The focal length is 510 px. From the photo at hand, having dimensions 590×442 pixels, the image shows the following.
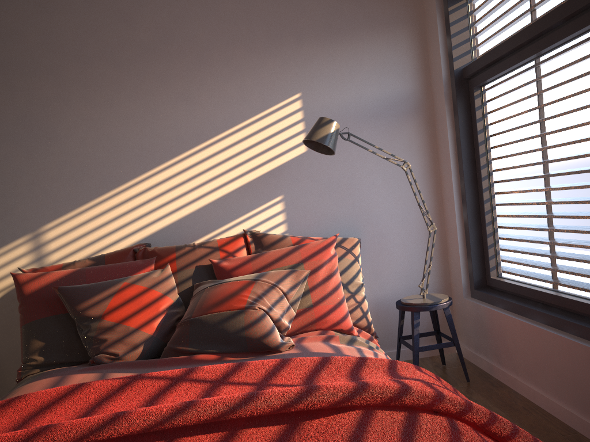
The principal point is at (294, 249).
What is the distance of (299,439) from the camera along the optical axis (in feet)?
4.47

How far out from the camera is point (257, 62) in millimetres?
3268

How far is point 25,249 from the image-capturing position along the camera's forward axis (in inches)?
126

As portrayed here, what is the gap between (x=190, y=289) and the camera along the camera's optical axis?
286 cm

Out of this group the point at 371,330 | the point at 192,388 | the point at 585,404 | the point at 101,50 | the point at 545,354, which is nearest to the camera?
the point at 192,388

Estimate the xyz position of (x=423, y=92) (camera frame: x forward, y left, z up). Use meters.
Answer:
(3.39, -0.85, 1.04)

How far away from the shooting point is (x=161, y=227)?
3.28m

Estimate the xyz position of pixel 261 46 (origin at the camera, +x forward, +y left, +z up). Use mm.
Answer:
(3263, 212, 1298)

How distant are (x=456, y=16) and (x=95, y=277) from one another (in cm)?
263

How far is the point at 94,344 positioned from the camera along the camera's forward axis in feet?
7.89

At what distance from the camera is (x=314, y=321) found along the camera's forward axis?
8.38ft

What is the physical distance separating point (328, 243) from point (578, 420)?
145 cm

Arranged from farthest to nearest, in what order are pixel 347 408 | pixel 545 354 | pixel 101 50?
1. pixel 101 50
2. pixel 545 354
3. pixel 347 408

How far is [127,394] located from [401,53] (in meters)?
2.75

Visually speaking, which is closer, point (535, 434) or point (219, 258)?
point (535, 434)

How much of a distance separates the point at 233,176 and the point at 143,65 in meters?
0.88

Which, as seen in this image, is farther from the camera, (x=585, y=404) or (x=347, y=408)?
(x=585, y=404)

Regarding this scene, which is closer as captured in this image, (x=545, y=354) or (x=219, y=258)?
(x=545, y=354)

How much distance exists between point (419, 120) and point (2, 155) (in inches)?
105

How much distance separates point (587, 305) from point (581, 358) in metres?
0.26

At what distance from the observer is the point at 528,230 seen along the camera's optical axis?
9.13 feet

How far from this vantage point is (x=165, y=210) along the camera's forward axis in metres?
3.27

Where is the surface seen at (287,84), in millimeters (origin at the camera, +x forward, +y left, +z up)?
(3298, 47, 1062)
